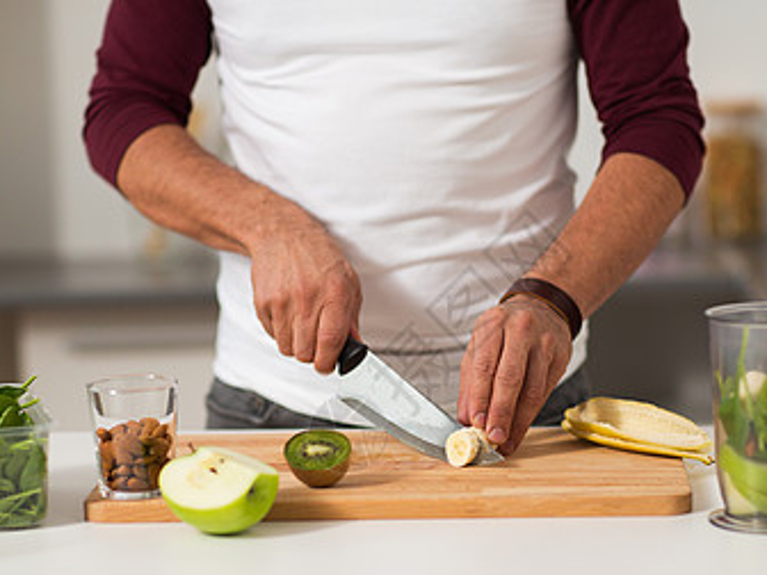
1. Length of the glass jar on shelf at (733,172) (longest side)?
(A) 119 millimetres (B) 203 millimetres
(B) 203 millimetres
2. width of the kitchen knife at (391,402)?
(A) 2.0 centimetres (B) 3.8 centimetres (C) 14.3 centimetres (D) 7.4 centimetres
(B) 3.8 centimetres
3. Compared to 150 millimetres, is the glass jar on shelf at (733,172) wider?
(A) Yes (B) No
(B) No
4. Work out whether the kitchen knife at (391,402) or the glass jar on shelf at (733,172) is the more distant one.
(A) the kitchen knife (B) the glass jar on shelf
(B) the glass jar on shelf
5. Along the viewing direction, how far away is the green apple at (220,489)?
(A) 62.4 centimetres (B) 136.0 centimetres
(B) 136.0 centimetres
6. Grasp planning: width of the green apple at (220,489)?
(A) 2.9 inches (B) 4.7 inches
(A) 2.9 inches
